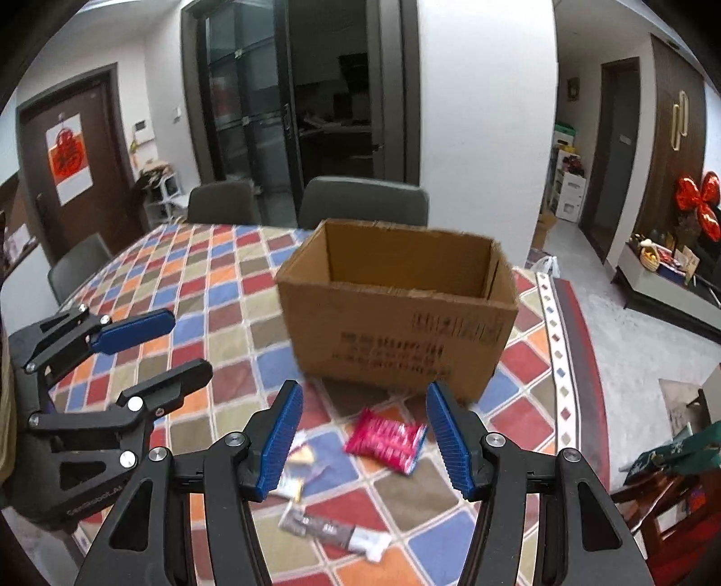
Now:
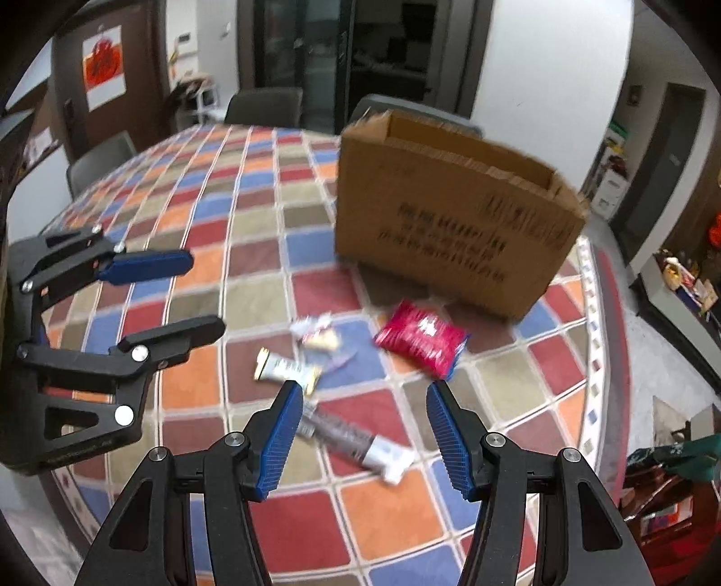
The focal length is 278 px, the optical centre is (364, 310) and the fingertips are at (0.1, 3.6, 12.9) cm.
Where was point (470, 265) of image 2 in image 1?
[417, 370]
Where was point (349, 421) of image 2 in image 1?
[331, 519]
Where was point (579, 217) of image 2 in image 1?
[510, 309]
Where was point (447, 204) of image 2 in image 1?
[381, 328]
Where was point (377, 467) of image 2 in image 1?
[360, 550]
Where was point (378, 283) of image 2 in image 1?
[342, 394]
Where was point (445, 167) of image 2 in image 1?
[370, 298]
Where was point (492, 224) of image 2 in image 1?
[426, 336]
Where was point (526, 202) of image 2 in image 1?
[452, 313]
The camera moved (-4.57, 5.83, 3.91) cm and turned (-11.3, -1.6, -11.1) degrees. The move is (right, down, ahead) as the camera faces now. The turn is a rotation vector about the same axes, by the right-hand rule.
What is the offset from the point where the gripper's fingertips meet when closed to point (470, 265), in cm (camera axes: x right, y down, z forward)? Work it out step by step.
Same point in image 1: (417, 370)
Lens distortion: too large to triangulate
Estimated depth: about 25.0 cm
Right of the camera: about 10.1 cm
Down from the camera: about -4.3 cm
From the fingertips = (right, down, depth) - fingertips = (10.1, -4.3, 25.0) - (0.1, 3.6, 12.9) = (10.0, -7.9, 12.1) cm
Between the fingers? no
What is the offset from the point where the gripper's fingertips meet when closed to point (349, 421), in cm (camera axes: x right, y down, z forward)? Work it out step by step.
Same point in image 1: (331, 519)
Lens distortion: too large to triangulate
Estimated depth: about 21.3 cm
Right of the camera: about -1.3 cm
Down from the camera: about 9.0 cm
From the fingertips = (right, down, depth) - fingertips = (-1.3, 9.0, 21.3) - (0.1, 3.6, 12.9) = (-1.4, 5.4, 8.4) cm
Between the fingers? no
